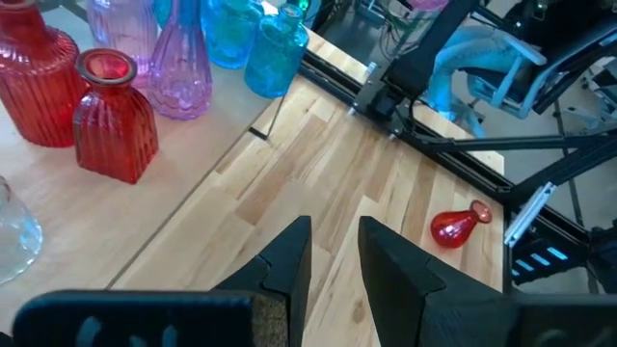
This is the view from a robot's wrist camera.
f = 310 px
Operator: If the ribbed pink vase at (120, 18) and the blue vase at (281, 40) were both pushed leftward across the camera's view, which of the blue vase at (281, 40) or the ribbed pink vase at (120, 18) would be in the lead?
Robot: the ribbed pink vase
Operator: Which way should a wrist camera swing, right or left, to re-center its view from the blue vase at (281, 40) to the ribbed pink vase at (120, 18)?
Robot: left
